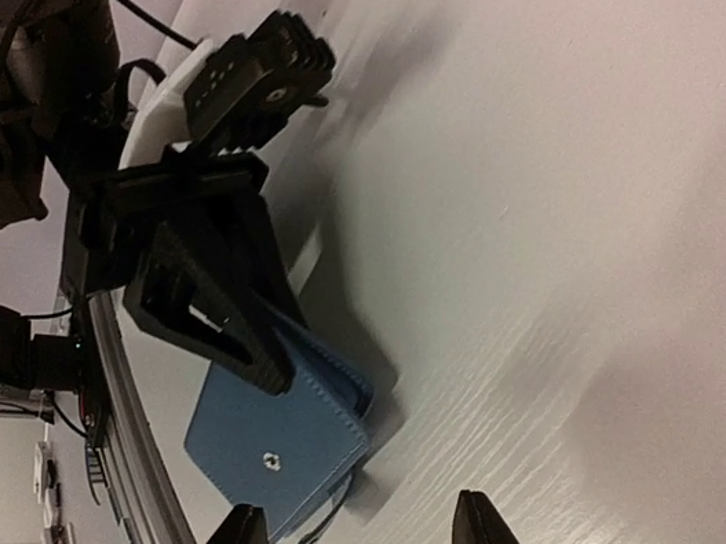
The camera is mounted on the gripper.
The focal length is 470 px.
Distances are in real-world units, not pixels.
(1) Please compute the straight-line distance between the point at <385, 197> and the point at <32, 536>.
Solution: 187.6 centimetres
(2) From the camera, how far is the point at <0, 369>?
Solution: 36.2 centimetres
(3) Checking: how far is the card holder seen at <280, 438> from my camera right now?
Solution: 18.4 centimetres
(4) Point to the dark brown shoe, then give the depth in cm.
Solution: I don't see the dark brown shoe anywhere in the frame.
